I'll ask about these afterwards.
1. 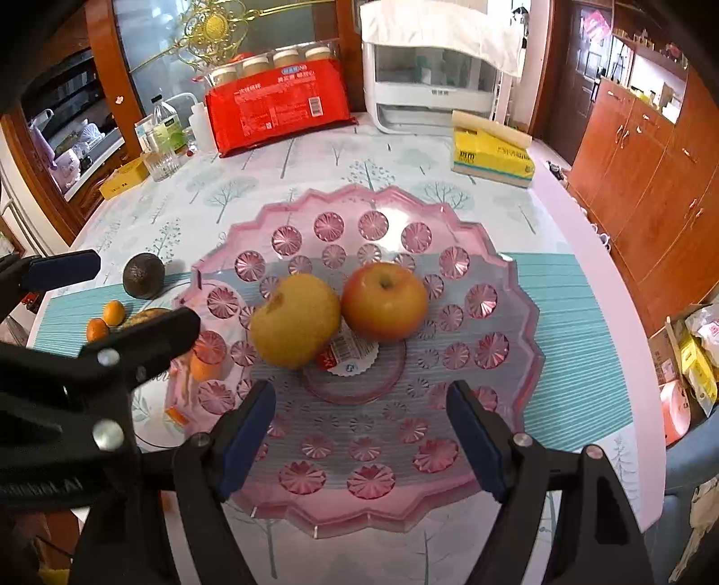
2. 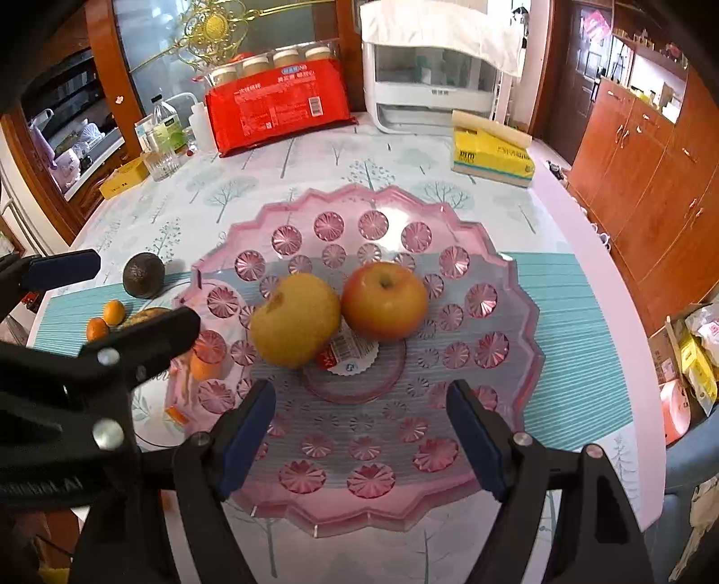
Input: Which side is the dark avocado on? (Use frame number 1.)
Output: left
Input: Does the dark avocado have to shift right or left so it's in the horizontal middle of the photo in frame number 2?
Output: right
